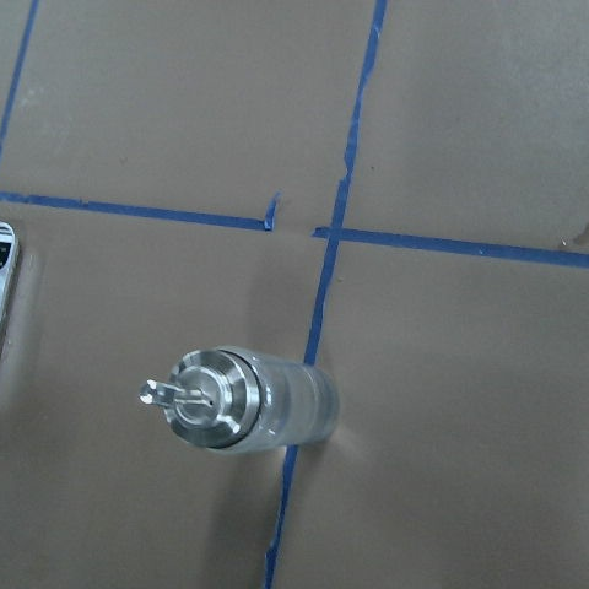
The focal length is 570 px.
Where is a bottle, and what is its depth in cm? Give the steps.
Position in the image: (231, 399)
Edges: (239, 347), (239, 452)
Span in the image = 452 - 347 = 105 px
True span ~ 5.6 cm
Depth = focal length * true span / span in the image = 570 * 5.6 / 105 = 30.4 cm
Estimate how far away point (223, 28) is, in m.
0.539
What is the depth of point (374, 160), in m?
0.463
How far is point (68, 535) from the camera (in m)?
0.504
